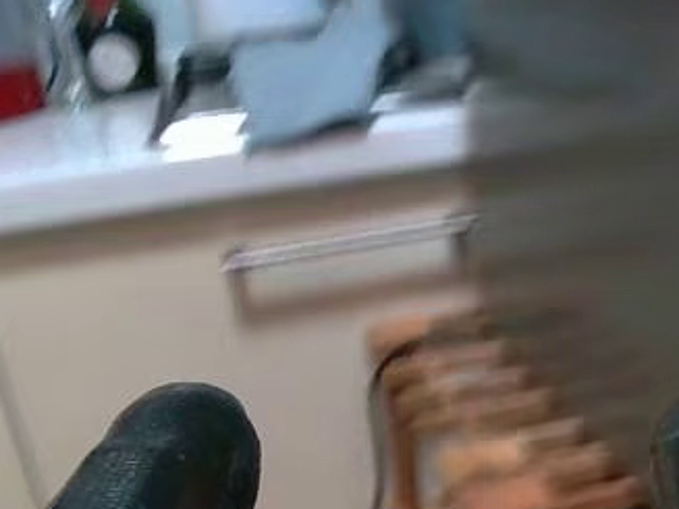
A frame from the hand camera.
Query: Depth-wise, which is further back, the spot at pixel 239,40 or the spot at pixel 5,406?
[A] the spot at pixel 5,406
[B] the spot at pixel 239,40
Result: [B] the spot at pixel 239,40
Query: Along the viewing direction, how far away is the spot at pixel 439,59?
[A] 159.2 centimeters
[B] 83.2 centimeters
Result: [B] 83.2 centimeters
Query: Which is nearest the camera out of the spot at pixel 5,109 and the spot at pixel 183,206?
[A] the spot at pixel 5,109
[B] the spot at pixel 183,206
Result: [B] the spot at pixel 183,206
